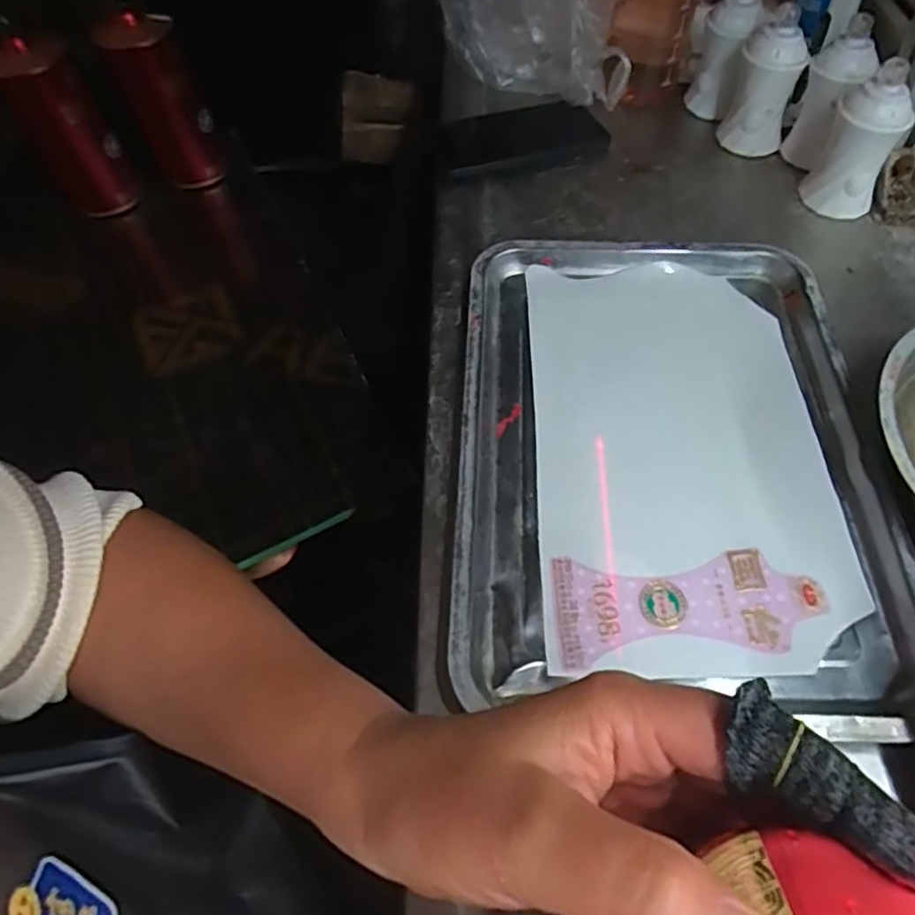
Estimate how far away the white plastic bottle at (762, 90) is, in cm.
58.8
